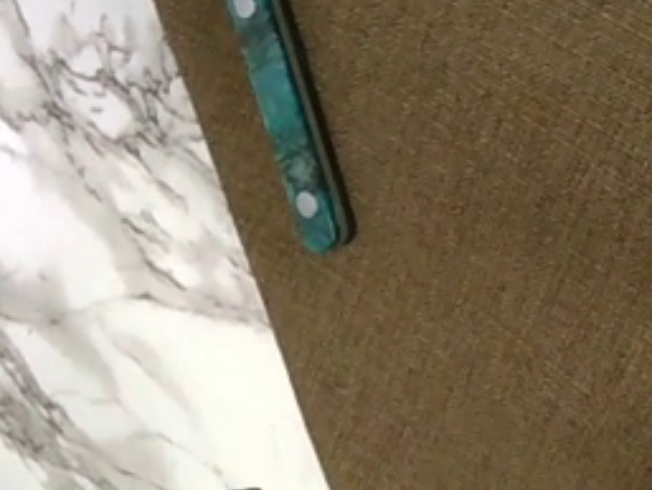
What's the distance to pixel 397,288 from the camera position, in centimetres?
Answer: It's roughly 23.5 cm from the lens.
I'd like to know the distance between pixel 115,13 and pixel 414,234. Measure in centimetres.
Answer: I get 11.2 cm.
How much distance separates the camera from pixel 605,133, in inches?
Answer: Estimated at 7.5 in.
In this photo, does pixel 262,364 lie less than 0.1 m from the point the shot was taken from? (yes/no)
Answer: no
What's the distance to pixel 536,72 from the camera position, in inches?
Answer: The camera is 7.8 in from pixel 536,72.
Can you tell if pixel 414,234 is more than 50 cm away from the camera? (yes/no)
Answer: no
